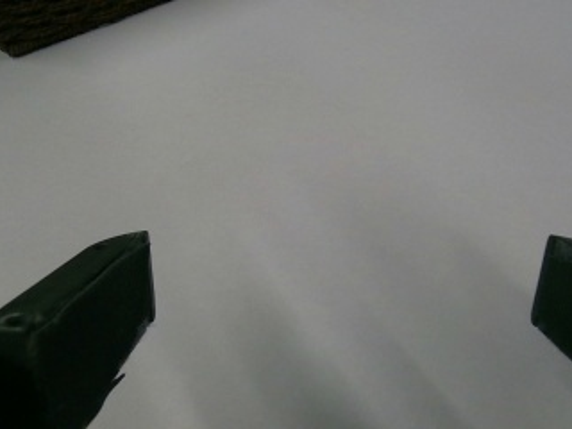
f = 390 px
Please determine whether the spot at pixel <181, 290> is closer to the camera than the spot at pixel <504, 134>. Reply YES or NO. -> YES
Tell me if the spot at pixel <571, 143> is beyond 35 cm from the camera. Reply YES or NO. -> NO
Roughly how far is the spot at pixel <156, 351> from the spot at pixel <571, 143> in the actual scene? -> Approximately 21.1 cm.
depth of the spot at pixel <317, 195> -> Roughly 18.6 cm from the viewpoint.
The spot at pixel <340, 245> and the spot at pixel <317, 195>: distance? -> The distance is about 3.1 cm.
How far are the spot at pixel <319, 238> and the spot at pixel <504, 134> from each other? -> I get 11.2 cm.
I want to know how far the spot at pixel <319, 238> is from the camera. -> Its depth is about 17.1 cm.
